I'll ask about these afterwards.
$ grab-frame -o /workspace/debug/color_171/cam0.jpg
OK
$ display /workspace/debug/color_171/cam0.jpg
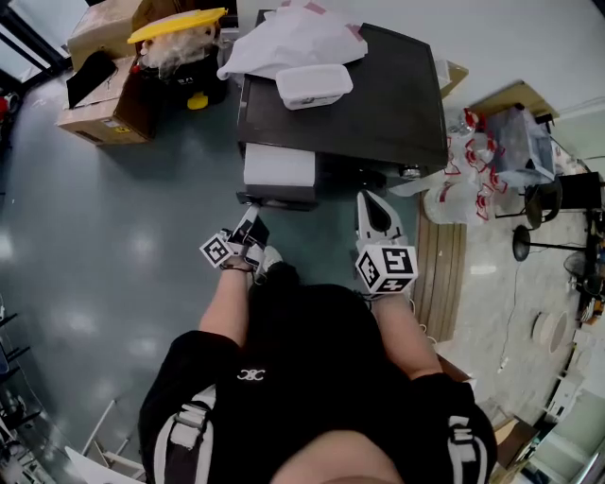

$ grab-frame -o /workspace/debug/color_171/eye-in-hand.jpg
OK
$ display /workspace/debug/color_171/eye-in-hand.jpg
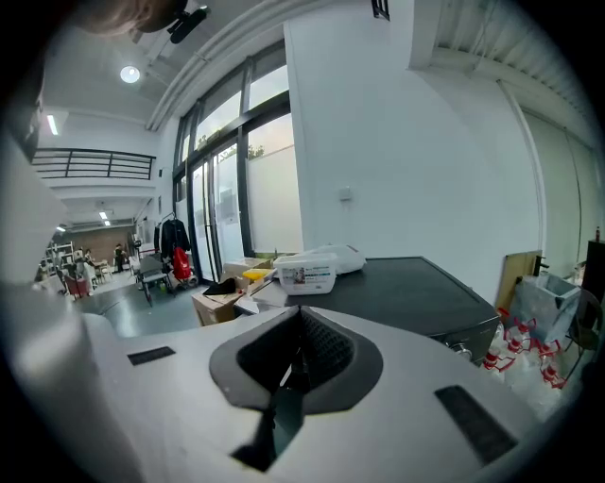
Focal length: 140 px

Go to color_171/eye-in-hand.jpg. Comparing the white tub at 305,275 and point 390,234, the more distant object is point 390,234.
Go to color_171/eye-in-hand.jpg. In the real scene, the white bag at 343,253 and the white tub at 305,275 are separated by 0.199 meters, point to point.
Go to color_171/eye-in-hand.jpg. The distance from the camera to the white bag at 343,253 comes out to 0.494 meters.
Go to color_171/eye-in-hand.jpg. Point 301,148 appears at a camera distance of 1.106 meters.
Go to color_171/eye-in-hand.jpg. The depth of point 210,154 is 2.055 meters.
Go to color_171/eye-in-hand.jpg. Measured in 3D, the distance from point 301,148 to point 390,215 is 0.888 meters.
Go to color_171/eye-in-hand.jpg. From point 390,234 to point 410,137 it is 0.727 meters.
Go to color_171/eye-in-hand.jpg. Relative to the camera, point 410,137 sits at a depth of 0.760 meters.
